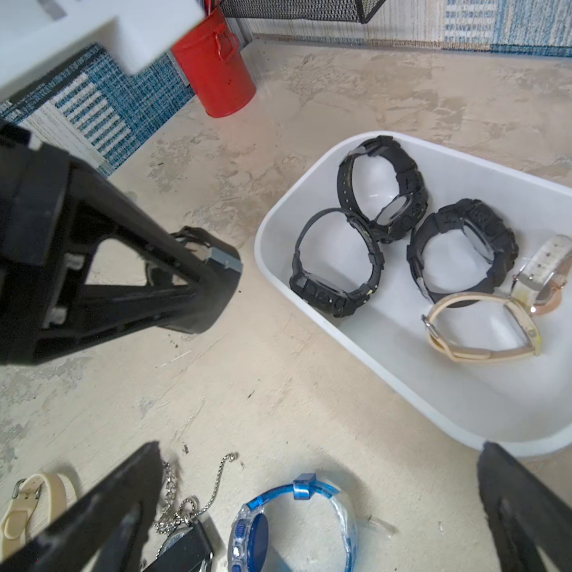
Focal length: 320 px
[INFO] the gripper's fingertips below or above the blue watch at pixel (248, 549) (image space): above
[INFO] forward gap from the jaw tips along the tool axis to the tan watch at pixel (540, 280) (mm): 118
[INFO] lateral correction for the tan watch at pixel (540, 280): right
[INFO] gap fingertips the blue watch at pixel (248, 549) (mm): 147
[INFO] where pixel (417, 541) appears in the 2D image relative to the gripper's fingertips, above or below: below
